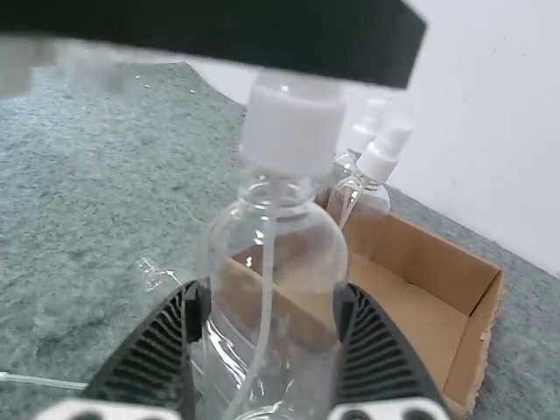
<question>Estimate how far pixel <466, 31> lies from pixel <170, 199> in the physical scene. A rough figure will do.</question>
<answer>400 mm</answer>
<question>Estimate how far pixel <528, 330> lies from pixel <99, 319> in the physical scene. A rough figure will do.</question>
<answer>410 mm</answer>
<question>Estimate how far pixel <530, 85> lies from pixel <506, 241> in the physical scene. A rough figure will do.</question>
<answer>200 mm</answer>
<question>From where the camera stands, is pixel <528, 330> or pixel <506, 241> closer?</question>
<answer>pixel <528, 330></answer>
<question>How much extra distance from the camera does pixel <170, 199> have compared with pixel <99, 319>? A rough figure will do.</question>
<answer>141 mm</answer>
